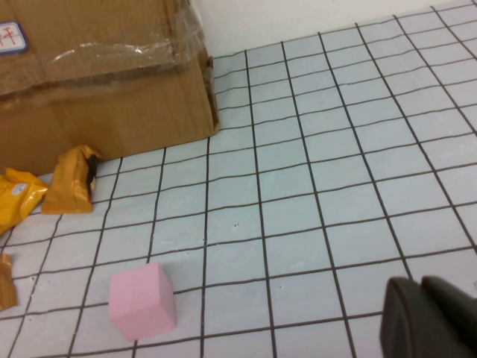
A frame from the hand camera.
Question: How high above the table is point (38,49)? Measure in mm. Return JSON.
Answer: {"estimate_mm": 150}

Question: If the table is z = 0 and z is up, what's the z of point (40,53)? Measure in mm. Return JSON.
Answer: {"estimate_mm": 147}

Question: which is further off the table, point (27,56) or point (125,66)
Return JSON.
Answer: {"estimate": "point (27,56)"}

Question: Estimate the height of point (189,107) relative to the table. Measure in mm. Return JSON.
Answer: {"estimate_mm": 54}

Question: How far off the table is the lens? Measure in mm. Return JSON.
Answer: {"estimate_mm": 303}

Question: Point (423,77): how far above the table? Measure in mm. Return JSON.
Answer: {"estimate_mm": 0}

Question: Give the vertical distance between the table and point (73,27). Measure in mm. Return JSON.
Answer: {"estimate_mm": 162}

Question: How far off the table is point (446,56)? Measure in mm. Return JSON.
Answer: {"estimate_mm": 0}

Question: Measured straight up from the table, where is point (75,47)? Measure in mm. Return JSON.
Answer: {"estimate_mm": 145}

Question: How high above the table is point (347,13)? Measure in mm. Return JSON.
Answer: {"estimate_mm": 17}

